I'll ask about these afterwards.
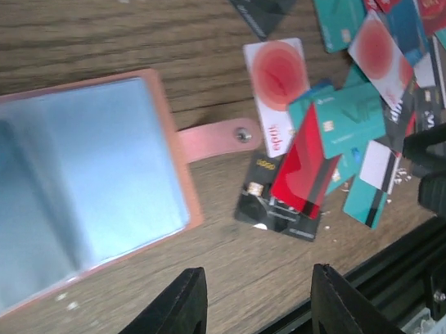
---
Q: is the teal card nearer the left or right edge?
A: Right
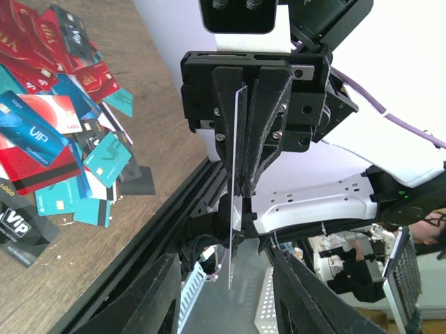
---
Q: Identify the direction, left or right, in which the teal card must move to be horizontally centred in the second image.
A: Right
